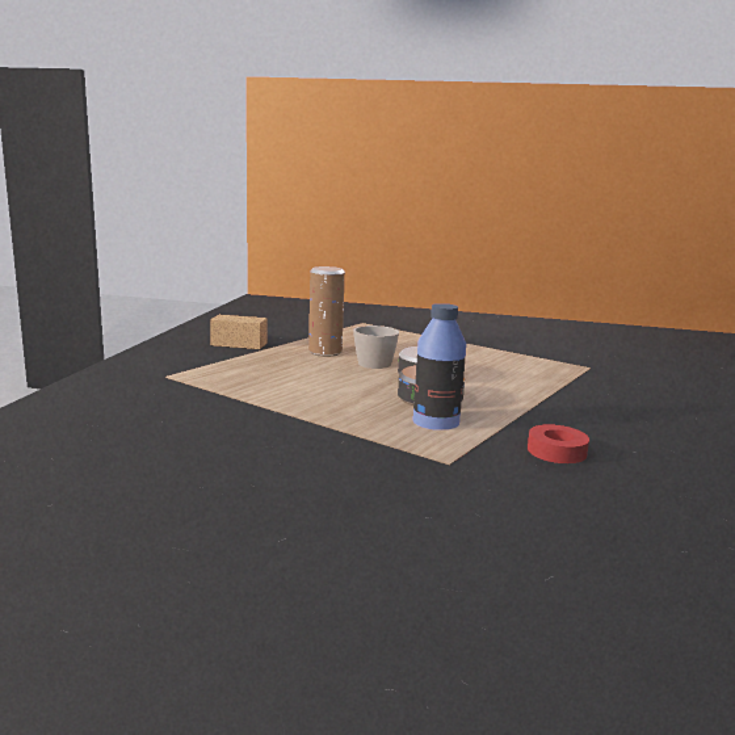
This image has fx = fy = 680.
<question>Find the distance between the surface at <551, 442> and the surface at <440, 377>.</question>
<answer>About 14 cm</answer>
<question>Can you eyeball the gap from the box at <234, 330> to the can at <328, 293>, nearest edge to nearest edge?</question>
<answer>About 8 cm</answer>
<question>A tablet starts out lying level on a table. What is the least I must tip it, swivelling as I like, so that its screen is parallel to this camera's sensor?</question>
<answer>About 74 deg</answer>
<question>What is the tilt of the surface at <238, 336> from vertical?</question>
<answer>About 0 deg</answer>
